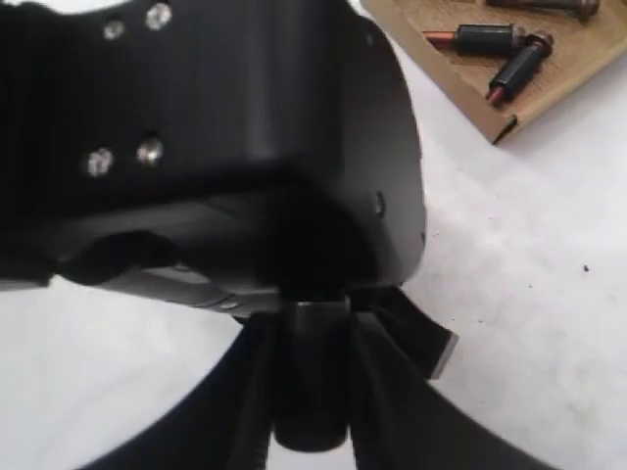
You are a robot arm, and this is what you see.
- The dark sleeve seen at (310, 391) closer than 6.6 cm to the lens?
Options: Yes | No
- No
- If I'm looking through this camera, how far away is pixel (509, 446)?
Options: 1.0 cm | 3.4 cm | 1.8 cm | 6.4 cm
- 6.4 cm
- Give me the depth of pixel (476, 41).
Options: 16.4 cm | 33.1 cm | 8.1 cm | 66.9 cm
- 33.1 cm
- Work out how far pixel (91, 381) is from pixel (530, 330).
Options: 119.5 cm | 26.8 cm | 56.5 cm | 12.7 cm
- 26.8 cm
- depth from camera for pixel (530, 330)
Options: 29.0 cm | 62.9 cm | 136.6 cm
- 29.0 cm
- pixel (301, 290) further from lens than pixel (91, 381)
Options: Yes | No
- No
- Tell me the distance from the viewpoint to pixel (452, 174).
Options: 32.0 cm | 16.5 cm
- 32.0 cm
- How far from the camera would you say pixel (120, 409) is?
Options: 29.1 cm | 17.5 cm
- 29.1 cm
